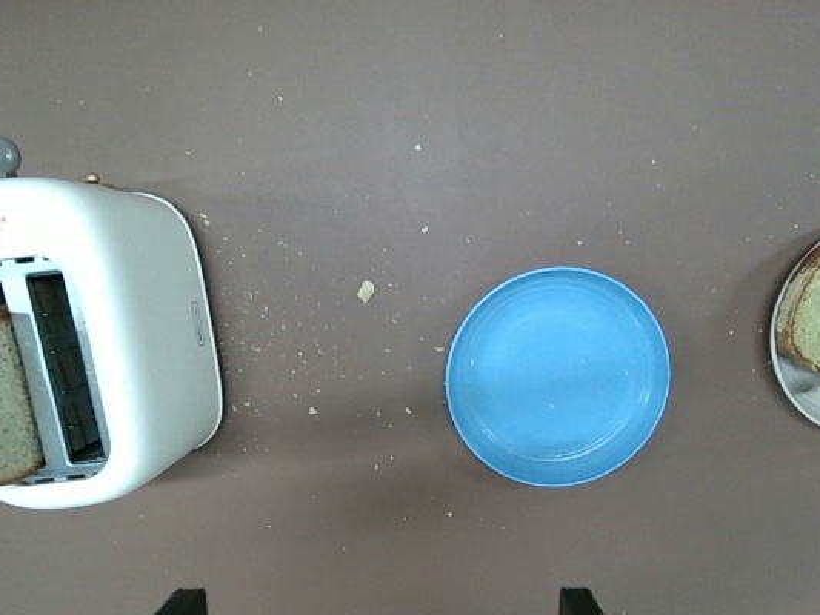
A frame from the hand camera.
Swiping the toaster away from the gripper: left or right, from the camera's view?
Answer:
Left.
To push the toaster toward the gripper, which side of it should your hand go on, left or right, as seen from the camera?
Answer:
Left.
